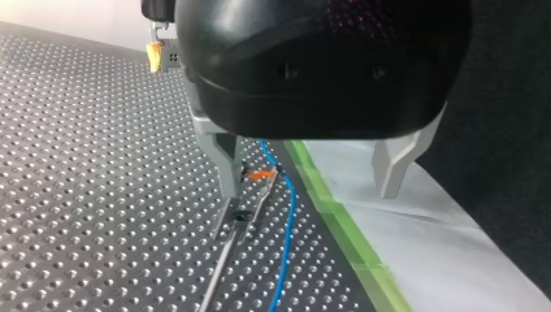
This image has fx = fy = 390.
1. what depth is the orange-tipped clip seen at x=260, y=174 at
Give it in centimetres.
Around 25.7 centimetres
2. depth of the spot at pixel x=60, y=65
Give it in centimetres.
Around 63.8 centimetres
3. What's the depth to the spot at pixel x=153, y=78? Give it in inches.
Around 28.3 inches
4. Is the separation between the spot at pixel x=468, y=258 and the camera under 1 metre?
Yes
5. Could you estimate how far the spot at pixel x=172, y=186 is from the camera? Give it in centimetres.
Around 47.6 centimetres
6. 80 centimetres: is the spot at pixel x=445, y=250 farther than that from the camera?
No
